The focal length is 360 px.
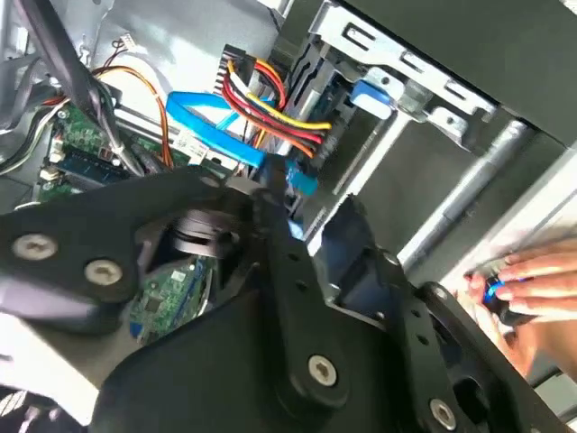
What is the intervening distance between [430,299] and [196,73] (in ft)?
0.833

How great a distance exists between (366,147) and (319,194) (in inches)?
1.26

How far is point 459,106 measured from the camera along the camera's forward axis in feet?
0.470

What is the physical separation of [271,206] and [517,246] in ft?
1.322

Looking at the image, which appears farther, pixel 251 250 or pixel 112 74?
pixel 112 74

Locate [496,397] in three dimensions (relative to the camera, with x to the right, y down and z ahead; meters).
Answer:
(0.050, 0.044, 0.085)

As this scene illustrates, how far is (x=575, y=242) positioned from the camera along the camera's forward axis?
1.253 feet

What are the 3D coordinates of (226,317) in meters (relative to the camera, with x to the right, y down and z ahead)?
(-0.012, 0.021, 0.073)

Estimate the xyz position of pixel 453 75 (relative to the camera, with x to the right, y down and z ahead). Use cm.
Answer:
(6.3, -5.3, 13.4)

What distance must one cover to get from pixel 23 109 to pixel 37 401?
250mm

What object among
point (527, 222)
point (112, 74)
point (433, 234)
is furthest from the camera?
point (527, 222)

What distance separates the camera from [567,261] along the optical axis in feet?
1.173

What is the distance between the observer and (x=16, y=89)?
0.679ft

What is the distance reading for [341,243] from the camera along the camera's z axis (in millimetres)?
134

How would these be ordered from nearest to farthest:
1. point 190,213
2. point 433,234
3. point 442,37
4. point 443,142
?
point 190,213 → point 442,37 → point 433,234 → point 443,142

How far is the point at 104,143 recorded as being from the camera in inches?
11.66

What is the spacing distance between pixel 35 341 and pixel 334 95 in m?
0.138

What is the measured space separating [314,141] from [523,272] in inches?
13.32

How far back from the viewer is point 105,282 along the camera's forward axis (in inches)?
2.49

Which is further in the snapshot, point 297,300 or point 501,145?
point 501,145

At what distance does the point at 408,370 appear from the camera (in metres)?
0.071

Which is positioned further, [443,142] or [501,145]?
[443,142]

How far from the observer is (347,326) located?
8.5 cm
